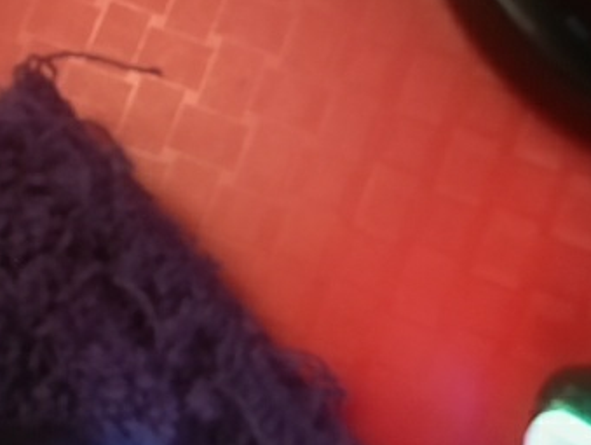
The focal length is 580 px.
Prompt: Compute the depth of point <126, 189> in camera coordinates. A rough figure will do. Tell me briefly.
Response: Judging by eye, point <126, 189> is 7 centimetres from the camera.

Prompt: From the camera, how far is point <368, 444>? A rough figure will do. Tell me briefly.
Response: Measured from the camera, point <368, 444> is 7 centimetres away.

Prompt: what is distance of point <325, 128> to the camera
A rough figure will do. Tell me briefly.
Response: The image puts point <325, 128> at a depth of 7 centimetres.

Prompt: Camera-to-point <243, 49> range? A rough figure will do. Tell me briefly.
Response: The scene depth at point <243, 49> is 7 centimetres.

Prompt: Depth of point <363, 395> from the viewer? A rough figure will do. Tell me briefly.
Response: Point <363, 395> has a depth from the camera of 7 centimetres.

